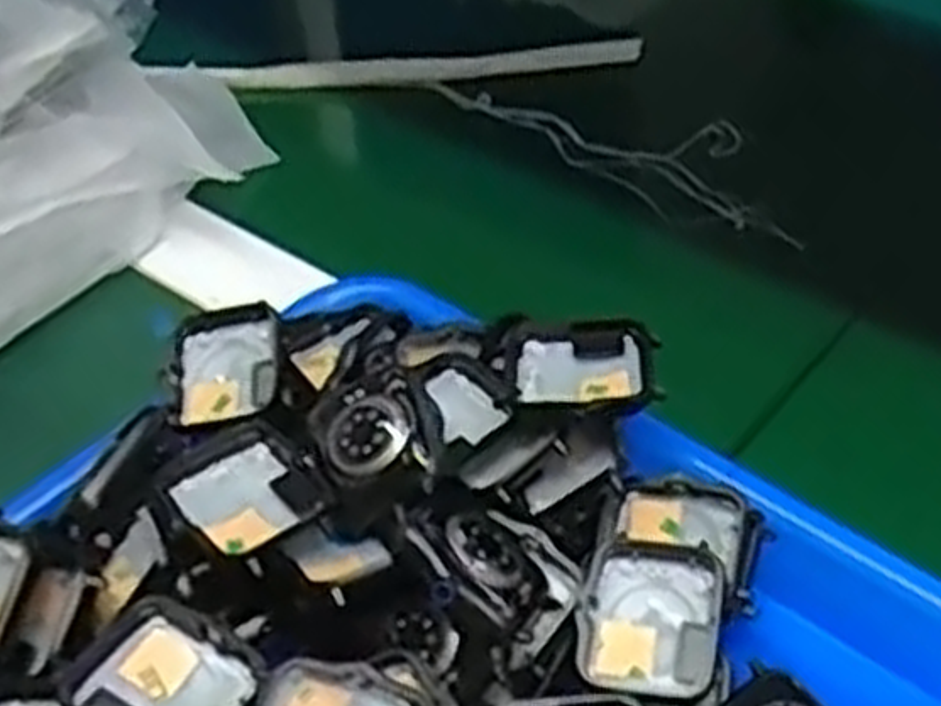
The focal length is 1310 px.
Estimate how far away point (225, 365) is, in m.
0.425
